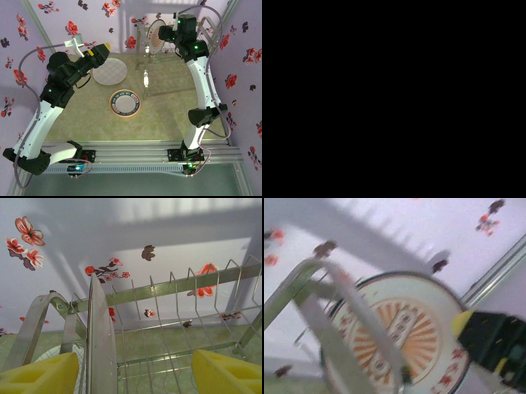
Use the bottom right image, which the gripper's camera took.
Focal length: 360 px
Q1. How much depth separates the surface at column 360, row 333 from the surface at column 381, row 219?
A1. Roughly 21.0 cm.

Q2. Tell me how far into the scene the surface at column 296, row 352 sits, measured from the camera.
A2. It's 80.0 cm away.

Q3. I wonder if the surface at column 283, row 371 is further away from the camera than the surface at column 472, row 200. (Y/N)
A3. Y.

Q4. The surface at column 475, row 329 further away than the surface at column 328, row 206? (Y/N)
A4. N.

